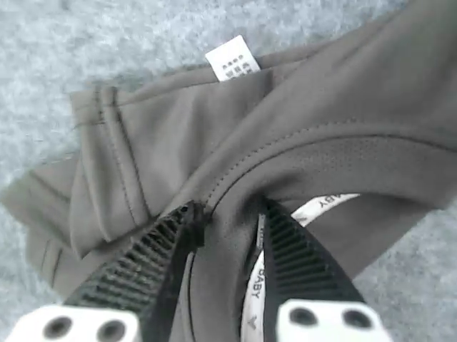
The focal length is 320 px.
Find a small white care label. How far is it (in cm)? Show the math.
Pixel: (232, 59)
Edge pixels: (214, 72), (250, 52)
Span in the image = sqrt((250 - 214)^2 + (72 - 52)^2) = 41 px
True span: about 1.6 cm
Depth = focal length * true span / span in the image = 320 * 1.6 / 41 = 12.5 cm
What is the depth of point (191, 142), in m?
0.14
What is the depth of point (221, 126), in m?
0.14
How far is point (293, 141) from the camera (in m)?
0.12
